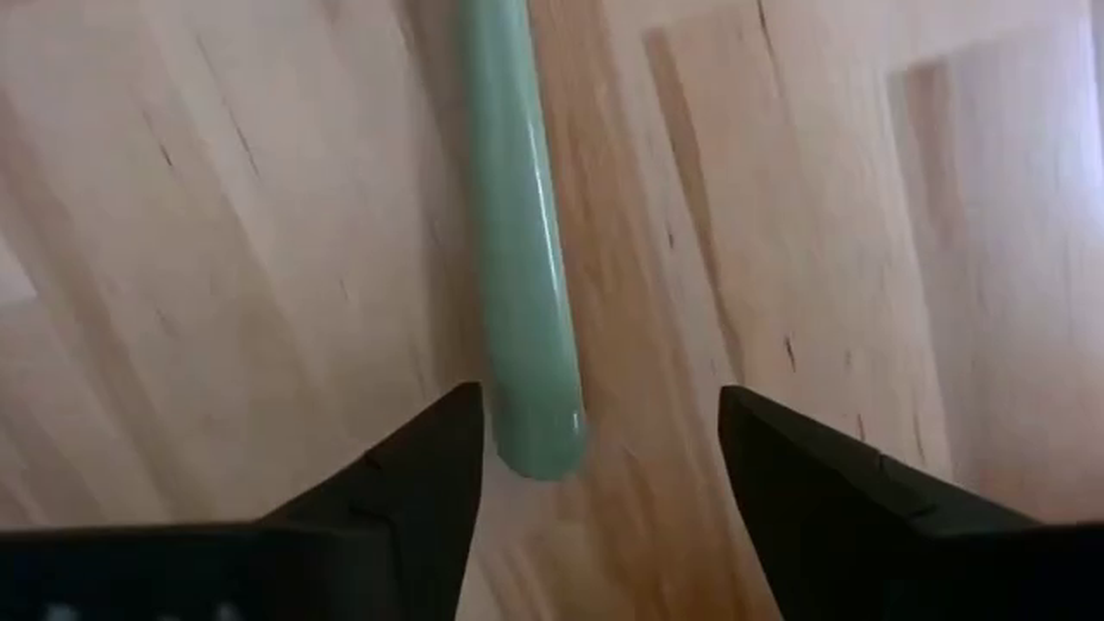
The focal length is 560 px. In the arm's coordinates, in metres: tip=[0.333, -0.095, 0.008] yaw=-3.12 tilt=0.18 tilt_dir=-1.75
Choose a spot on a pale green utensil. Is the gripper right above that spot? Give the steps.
Pale green utensil: pixel (526, 311)
Going straight down, the gripper lands at: (605, 377)
Offset right in the image ≈ -0.017 m
Offset up in the image ≈ 0.017 m
Image right, in the arm's axes = (cos(yaw), sin(yaw)) = (cos(-3.12), sin(-3.12)) = (-1.000, -0.022)
Image up, in the arm's axes = (-sin(yaw), cos(yaw)) = (0.022, -1.000)
Move = offset right × image right + offset up × image up = -0.017 × (-1.000, -0.022) + 0.017 × (0.022, -1.000) = (0.017, -0.017) m
Target = tip + move = (0.333, -0.095) + (0.017, -0.017) = (0.350, -0.112) m
Length of the move = √(0.017² + (-0.017)²) = 0.024 m
Lined up (within 0.02 m)? 0.024 ≥ 0.02, so no
